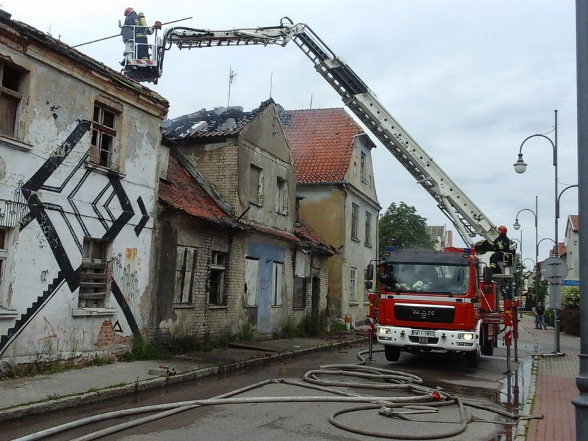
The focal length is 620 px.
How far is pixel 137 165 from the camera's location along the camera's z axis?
1395cm

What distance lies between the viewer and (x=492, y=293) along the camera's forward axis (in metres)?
15.7

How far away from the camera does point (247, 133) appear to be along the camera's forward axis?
19264 mm

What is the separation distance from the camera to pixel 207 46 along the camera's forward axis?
1960 cm

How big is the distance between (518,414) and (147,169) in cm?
933

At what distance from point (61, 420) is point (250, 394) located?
127 inches

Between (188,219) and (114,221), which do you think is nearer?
(114,221)

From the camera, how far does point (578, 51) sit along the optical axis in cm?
502

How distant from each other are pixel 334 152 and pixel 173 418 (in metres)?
21.3

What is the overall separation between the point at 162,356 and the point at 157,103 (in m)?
5.89

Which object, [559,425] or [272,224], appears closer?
[559,425]

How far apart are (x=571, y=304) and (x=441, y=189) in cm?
2044

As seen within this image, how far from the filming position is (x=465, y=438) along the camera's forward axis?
7794mm

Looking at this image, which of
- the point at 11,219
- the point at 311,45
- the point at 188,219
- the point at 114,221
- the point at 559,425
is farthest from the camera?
the point at 311,45

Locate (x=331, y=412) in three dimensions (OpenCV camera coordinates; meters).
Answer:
(0.54, 2.79, 9.03)

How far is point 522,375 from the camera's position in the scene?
14.4 metres

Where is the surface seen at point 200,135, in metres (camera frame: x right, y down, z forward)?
(-2.89, -2.65, 19.05)

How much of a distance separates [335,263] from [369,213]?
5.53 metres

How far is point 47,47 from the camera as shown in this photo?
11.3 meters

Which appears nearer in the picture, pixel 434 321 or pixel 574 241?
pixel 434 321

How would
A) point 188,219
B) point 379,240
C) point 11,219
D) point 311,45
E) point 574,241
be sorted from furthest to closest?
point 574,241 > point 379,240 > point 311,45 > point 188,219 > point 11,219

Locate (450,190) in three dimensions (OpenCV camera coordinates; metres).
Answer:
(4.57, -0.88, 18.19)

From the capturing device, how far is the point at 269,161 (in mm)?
20837
